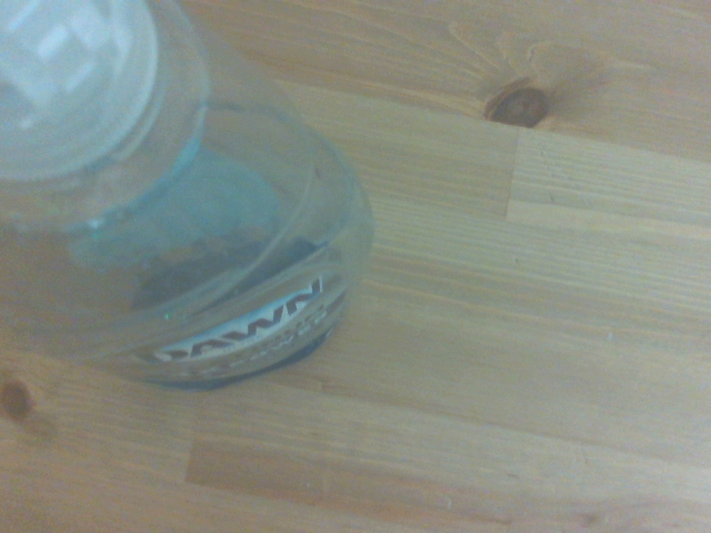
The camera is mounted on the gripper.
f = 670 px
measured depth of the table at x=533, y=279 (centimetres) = 31.1
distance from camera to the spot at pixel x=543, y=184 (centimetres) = 32.0
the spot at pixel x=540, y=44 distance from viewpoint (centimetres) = 33.3
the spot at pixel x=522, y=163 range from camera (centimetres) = 32.2
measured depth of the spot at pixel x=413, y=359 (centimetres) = 30.3
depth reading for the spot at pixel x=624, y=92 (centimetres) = 33.0
